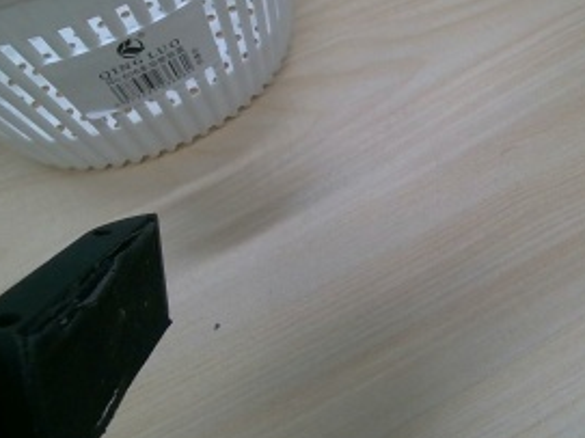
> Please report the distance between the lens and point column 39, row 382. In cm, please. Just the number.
6.3
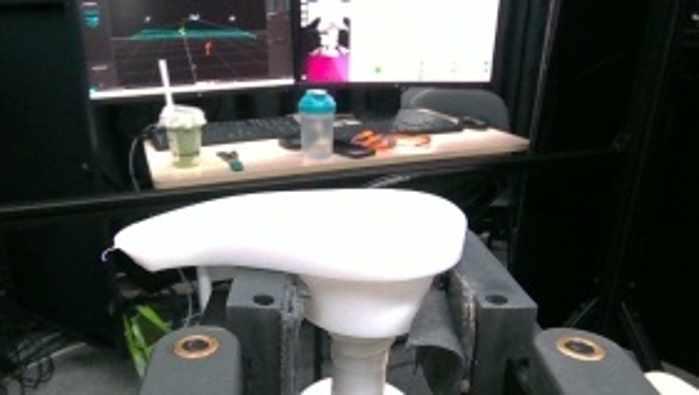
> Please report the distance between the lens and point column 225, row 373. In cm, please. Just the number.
6.5
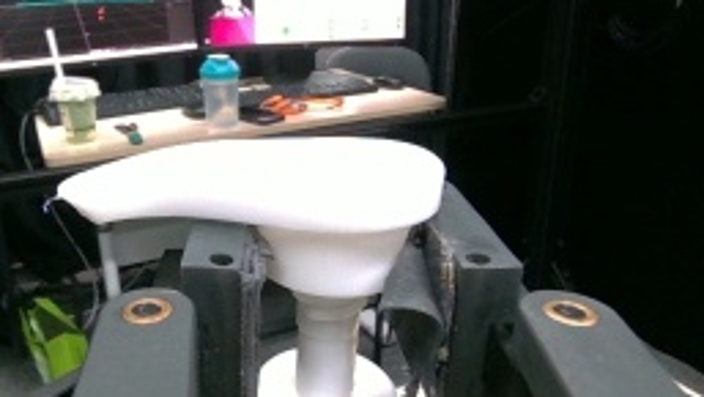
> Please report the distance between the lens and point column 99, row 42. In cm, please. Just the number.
146.1
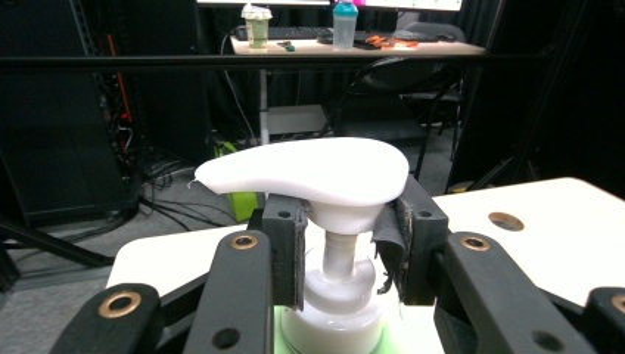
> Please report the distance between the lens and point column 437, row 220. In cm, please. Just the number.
8.0
